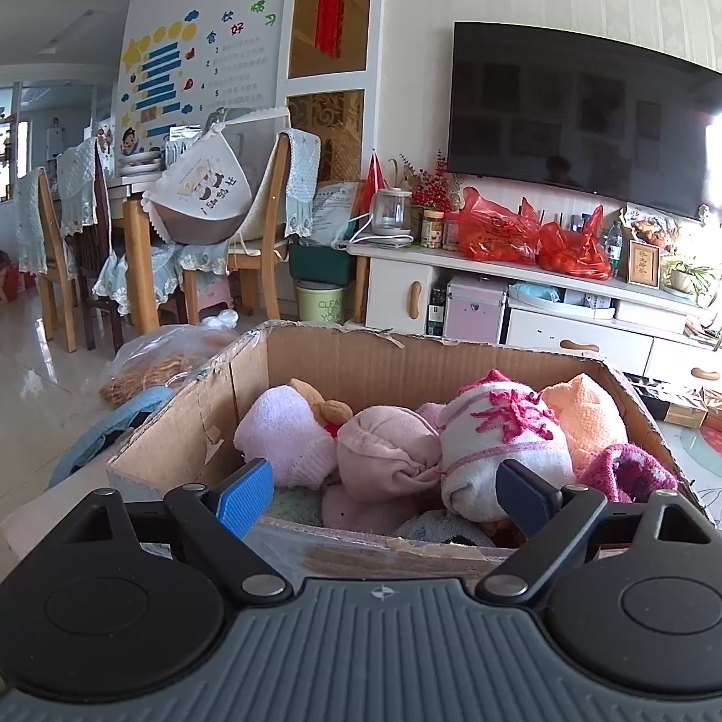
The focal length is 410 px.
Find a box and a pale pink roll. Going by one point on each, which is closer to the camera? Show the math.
Box: pixel (352, 547), depth ≈ 15.0 cm
Pale pink roll: pixel (385, 454), depth ≈ 21.8 cm
Depths: 15.0 < 21.8
Closer to the camera: box
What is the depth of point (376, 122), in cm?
159.2
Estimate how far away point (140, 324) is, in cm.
145.1
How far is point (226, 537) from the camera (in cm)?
7.5
